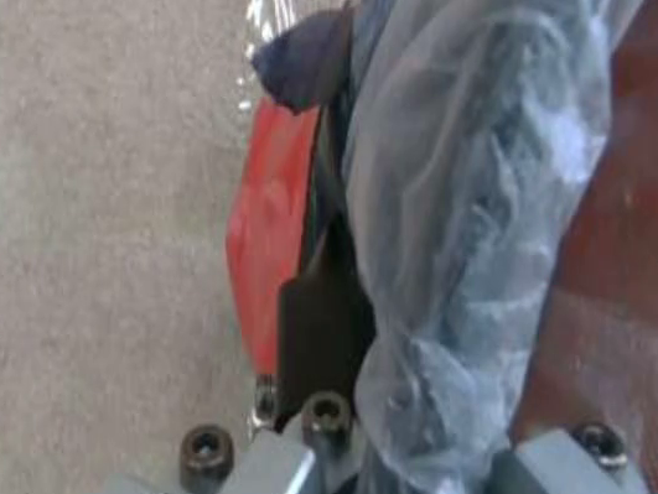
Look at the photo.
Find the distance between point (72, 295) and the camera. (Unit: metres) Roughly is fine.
0.37 m.
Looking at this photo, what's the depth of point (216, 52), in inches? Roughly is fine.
16 in.
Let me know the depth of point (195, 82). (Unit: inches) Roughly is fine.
16 in.
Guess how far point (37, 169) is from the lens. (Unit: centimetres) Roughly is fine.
36 cm.
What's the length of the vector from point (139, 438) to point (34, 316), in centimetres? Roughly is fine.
9 cm.
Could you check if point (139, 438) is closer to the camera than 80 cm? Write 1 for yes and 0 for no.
1
